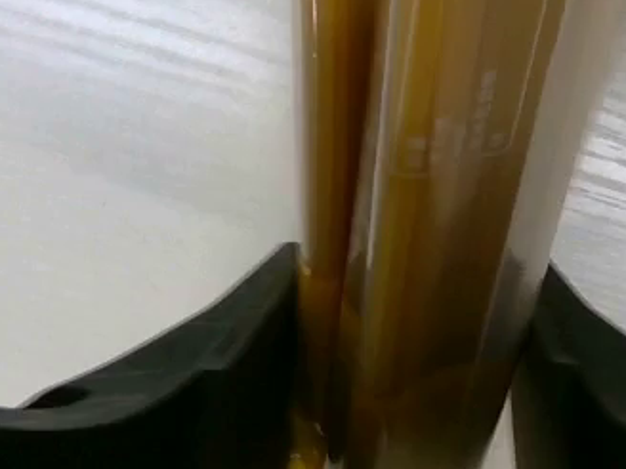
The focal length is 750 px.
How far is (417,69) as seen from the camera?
86 mm

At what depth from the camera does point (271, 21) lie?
126 mm

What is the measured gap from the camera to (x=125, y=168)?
0.149 meters

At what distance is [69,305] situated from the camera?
17.4 cm

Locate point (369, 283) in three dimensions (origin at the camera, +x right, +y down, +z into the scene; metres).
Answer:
(0.008, 0.007, 0.109)

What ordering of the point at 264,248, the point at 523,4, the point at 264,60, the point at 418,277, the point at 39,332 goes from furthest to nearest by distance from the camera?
1. the point at 39,332
2. the point at 264,248
3. the point at 264,60
4. the point at 418,277
5. the point at 523,4

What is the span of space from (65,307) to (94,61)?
0.061 m

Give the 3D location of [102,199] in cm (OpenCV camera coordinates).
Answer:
(-4.1, -0.7, 15.5)

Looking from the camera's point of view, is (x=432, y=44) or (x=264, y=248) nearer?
(x=432, y=44)

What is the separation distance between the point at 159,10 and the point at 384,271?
6.0 cm

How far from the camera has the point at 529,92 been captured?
88mm

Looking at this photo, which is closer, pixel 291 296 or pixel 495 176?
pixel 495 176

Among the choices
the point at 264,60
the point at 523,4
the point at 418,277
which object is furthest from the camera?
the point at 264,60

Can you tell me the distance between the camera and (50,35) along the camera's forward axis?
0.134m

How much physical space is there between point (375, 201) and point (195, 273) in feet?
0.229

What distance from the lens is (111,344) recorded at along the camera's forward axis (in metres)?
0.179

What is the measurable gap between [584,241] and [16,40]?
111 millimetres

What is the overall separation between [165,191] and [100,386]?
0.074 metres

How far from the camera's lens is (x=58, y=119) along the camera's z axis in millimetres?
145

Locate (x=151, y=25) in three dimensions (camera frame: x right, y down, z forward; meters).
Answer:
(-0.027, -0.036, 0.130)

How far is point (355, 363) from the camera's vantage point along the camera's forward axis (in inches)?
4.65

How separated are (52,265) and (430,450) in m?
0.089

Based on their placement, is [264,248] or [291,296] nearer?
[291,296]
